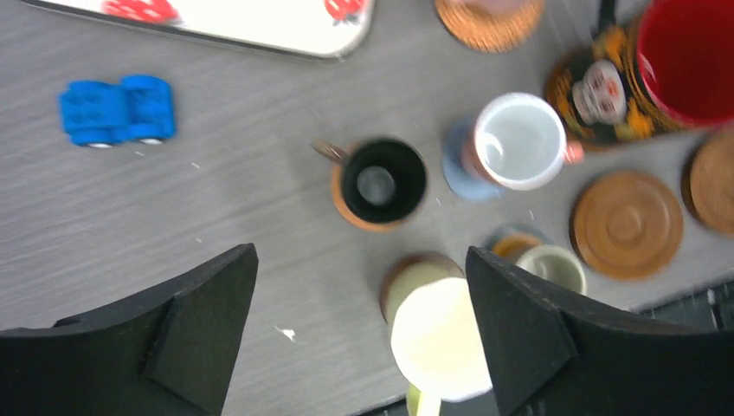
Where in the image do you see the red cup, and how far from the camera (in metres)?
(692, 56), 0.277 metres

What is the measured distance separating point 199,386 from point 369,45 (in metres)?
0.341

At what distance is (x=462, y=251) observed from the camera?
0.372m

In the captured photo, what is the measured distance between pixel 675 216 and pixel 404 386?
0.317m

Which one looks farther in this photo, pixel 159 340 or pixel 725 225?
pixel 725 225

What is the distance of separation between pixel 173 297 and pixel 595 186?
387mm

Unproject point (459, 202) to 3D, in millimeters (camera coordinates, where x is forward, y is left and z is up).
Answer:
(371, -91, 7)

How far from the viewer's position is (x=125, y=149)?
1.184ft

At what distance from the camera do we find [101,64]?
35.9 centimetres

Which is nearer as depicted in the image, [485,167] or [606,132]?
[485,167]

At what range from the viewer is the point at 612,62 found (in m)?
0.275

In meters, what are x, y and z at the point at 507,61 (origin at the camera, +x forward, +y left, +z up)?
(0.369, -0.140, 0.146)

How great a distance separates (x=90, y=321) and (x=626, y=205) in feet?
1.404

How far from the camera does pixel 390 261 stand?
1.213 ft

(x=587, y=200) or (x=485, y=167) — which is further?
(x=587, y=200)

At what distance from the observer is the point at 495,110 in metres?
0.280

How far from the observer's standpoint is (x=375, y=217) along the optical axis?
0.948ft

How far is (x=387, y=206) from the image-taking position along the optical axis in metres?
0.332
